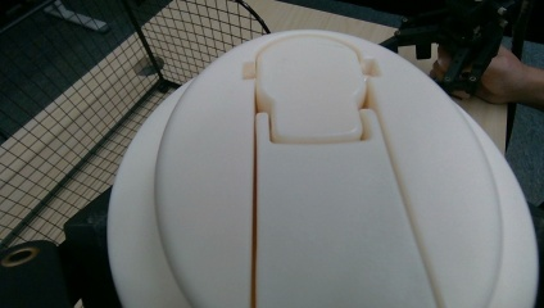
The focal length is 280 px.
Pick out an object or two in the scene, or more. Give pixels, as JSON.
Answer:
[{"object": "lid", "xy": [320, 179]}]

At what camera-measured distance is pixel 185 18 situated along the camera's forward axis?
1.736ft

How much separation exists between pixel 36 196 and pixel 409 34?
1.639 ft

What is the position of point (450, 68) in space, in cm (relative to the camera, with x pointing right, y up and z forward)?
(19.3, 9.3, 29.9)

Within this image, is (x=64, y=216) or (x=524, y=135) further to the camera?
(x=524, y=135)

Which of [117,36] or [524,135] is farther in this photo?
[117,36]

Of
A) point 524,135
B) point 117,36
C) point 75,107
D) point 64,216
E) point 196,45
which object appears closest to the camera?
point 64,216

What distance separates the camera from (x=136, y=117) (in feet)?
1.311

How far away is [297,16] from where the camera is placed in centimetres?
51.1

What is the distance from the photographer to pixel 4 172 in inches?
14.18

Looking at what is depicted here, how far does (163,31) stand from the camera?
1.679 ft

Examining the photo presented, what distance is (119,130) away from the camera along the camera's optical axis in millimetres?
389

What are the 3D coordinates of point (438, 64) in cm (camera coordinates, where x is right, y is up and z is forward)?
(19.5, 10.5, 32.5)

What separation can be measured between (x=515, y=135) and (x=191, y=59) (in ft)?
4.011

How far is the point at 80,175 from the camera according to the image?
352 mm

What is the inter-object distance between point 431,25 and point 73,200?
1.580ft

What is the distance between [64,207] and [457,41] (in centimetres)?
49.2

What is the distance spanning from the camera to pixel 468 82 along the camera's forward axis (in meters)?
0.287
